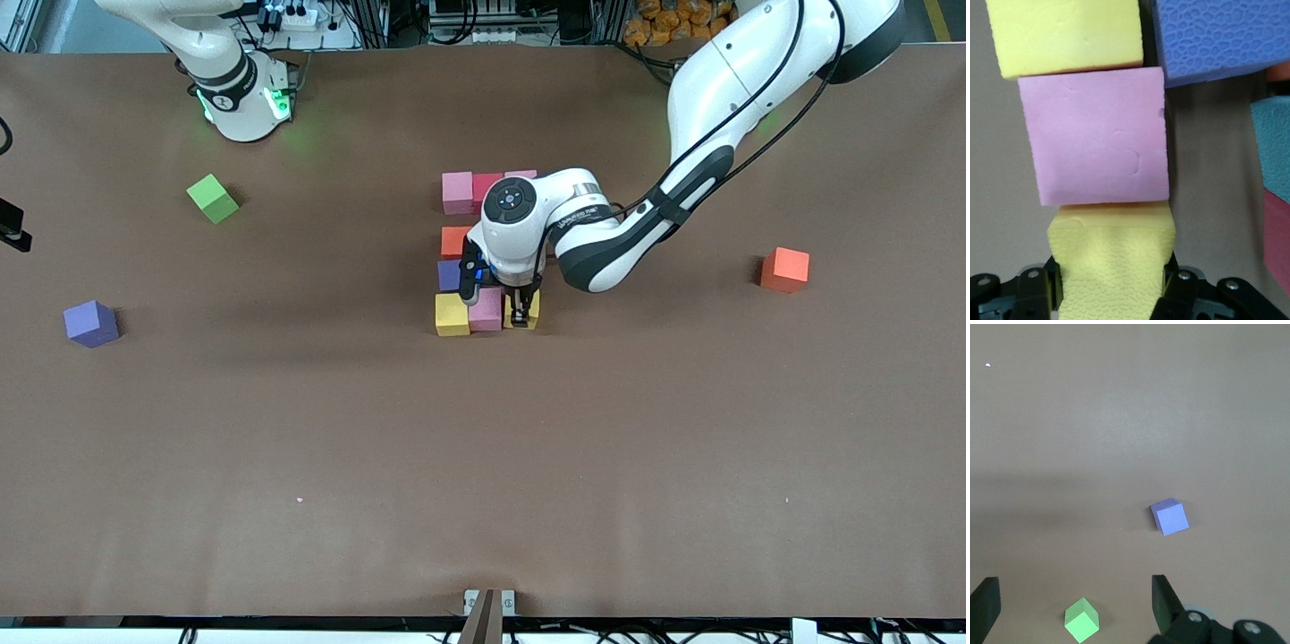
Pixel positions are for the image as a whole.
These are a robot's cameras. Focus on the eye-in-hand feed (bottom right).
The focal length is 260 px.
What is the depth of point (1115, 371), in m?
0.574
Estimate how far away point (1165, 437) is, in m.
0.597
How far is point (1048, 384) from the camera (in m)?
0.576
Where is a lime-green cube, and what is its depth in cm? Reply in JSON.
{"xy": [1081, 620], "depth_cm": 60.0}
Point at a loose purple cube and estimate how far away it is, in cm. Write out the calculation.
Position in the image: (1169, 516)
Endpoints: (1164, 501), (1175, 531)
Span in pixels = sqrt((1175 - 1164)^2 + (531 - 501)^2) = 32 px
True span ≈ 7.4 cm
Depth = focal length * true span / span in pixels = 260 * 7.4 / 32 = 60.1 cm
